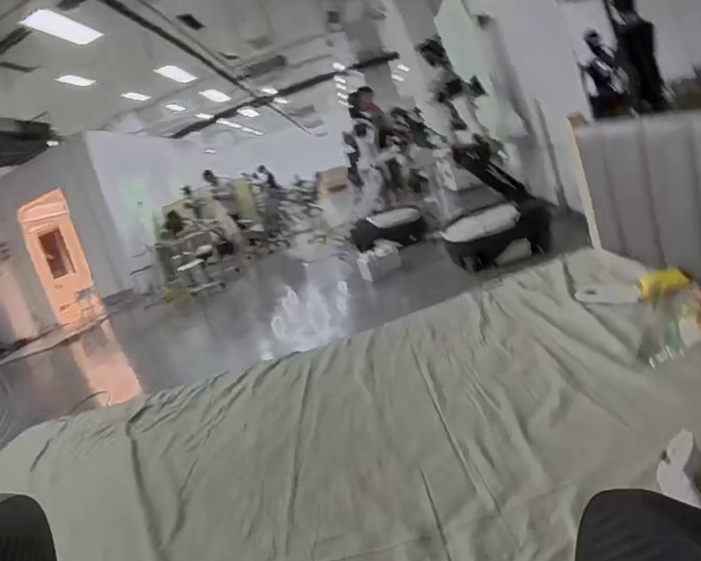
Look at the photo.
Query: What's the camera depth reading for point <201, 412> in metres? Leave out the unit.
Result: 1.06
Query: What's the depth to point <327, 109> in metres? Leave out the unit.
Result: 7.32
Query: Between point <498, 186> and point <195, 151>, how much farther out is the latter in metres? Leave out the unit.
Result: 4.41
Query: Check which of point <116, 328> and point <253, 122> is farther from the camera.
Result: point <253, 122>
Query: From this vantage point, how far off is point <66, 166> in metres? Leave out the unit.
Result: 6.49
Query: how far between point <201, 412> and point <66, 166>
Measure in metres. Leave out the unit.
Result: 7.24
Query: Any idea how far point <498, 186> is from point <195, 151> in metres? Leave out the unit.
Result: 5.87
